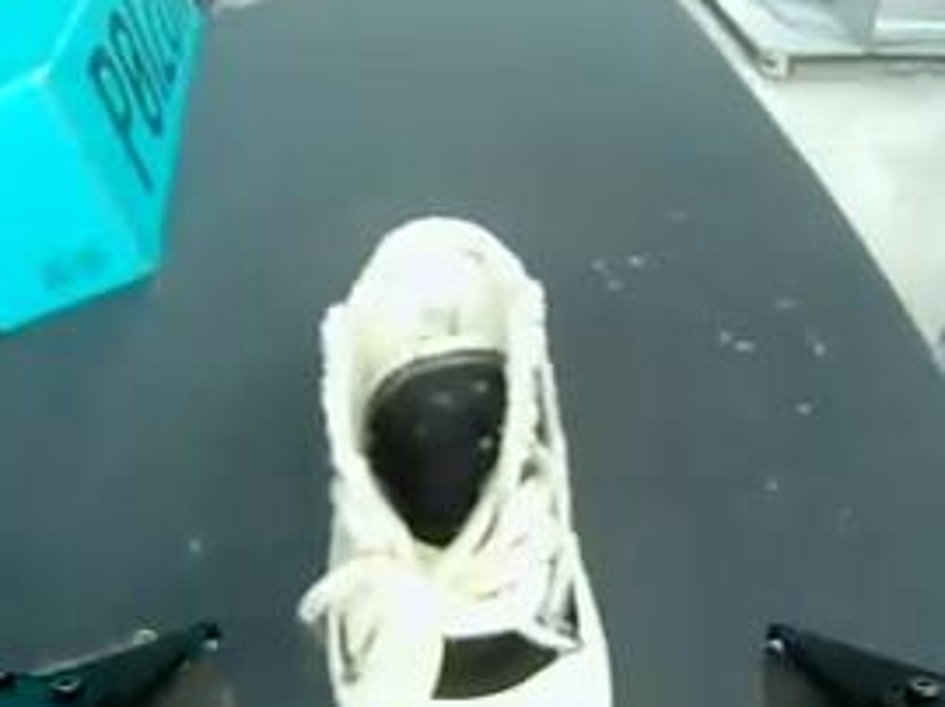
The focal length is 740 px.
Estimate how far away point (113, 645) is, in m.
0.290
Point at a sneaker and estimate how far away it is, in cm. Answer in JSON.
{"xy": [456, 624], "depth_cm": 21.5}
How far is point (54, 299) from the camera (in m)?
0.410
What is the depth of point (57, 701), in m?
0.070
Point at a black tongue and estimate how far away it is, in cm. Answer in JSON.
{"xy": [442, 407], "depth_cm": 26.0}
